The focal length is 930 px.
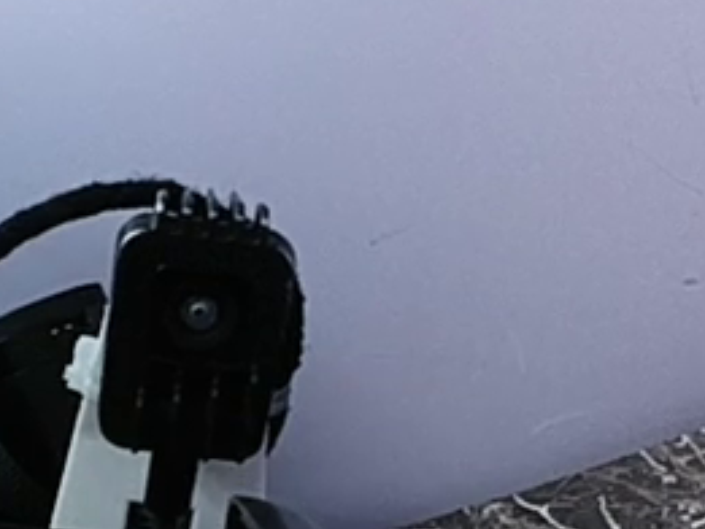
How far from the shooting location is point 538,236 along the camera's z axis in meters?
0.75

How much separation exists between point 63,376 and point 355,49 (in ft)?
1.58

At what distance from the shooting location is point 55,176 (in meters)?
0.64

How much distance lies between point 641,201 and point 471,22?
0.21m

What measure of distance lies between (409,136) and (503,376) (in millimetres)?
210

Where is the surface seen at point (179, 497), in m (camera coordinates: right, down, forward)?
(-0.037, 0.050, 0.192)

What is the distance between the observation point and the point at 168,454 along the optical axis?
187 millimetres

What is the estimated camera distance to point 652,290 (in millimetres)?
788

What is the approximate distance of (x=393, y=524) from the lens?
29.31 inches

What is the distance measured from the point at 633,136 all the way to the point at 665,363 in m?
0.20

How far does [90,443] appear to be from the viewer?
8.18 inches

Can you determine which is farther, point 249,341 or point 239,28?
point 239,28

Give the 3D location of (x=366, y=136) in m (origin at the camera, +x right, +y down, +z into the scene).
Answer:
(0.011, -0.097, 0.702)

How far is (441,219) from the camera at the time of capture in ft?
2.38

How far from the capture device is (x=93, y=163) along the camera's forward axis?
0.65 metres

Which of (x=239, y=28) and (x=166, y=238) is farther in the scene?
(x=239, y=28)

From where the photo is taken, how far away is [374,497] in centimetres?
73.7

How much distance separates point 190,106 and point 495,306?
28.8 cm

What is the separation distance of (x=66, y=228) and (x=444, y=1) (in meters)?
0.34

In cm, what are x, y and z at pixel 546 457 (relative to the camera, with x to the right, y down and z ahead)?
(17.0, 16.1, 77.7)

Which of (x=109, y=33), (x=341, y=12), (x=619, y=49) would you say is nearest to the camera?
(x=109, y=33)

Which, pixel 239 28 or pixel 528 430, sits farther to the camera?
pixel 528 430

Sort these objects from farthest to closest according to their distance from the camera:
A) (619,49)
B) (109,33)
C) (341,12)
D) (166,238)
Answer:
1. (619,49)
2. (341,12)
3. (109,33)
4. (166,238)
